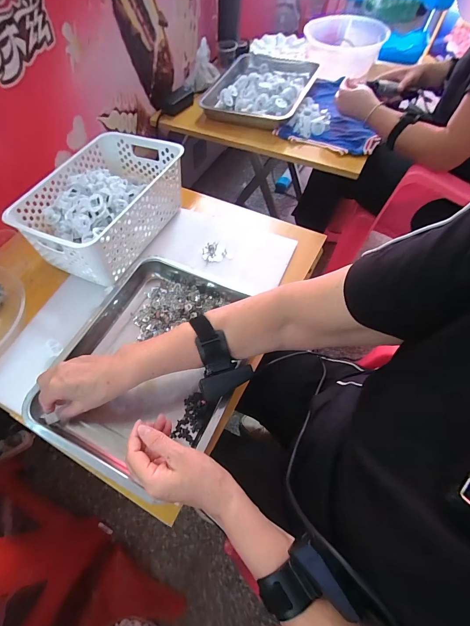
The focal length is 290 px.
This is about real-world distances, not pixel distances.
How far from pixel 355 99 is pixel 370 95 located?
0.031 meters

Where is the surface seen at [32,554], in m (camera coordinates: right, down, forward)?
(-0.407, 0.488, 0.472)

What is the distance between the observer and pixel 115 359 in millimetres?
372

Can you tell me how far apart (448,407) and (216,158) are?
130.2 cm

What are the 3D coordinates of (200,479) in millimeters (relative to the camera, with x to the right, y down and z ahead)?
(-40, 184, 293)

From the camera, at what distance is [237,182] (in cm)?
150.4

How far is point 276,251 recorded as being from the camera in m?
0.643

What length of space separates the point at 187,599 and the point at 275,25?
1934mm

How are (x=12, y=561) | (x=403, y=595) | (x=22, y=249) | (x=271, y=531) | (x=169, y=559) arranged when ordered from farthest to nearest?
(x=169, y=559) > (x=22, y=249) > (x=12, y=561) > (x=271, y=531) > (x=403, y=595)

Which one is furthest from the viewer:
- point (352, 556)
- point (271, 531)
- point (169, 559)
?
point (169, 559)

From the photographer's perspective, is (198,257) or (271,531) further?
(198,257)

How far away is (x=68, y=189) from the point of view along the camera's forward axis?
1.940 feet

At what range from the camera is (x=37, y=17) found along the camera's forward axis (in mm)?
556

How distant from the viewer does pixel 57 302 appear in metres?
0.531

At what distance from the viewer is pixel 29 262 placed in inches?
23.39

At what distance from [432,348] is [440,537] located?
13.1 centimetres

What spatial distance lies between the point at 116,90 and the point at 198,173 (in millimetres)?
536

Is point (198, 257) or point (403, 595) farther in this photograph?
point (198, 257)

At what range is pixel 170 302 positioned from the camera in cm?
52.2

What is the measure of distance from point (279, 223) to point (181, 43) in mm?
602

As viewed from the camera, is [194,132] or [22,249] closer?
[22,249]

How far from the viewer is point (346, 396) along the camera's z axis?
46.5cm

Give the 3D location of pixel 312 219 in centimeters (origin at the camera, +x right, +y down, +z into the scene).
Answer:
(26.8, -32.8, 121.2)
